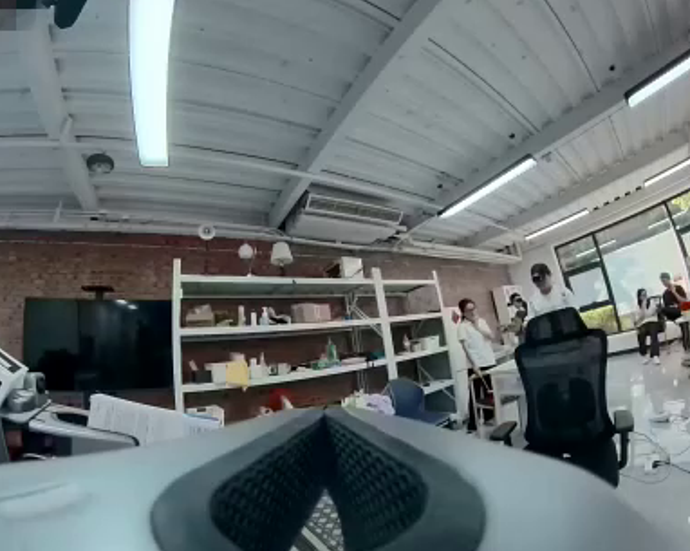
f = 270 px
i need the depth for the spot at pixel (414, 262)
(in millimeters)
4301 mm

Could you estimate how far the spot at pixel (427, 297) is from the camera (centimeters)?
414 cm

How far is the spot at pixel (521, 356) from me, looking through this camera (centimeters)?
141 cm

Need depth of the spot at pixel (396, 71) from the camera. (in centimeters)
140 cm

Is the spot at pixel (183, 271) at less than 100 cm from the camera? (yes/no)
no

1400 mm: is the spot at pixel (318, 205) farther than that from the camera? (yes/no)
yes

